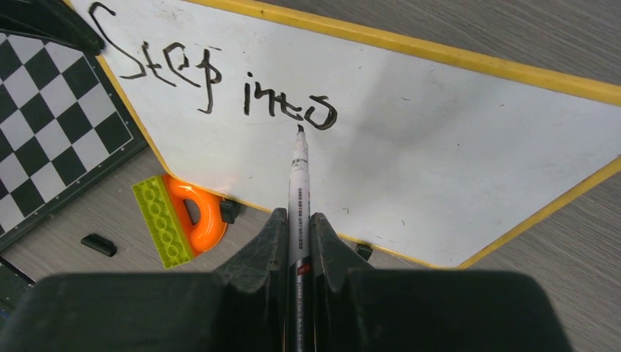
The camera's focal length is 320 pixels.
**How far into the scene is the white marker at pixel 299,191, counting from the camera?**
Roughly 0.144 meters.

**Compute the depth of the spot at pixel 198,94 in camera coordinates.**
Roughly 0.202 meters.

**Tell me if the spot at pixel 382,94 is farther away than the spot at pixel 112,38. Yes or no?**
No.

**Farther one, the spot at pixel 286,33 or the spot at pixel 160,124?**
The spot at pixel 160,124.

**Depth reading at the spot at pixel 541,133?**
Roughly 0.141 meters.

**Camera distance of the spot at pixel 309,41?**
Roughly 0.145 meters.

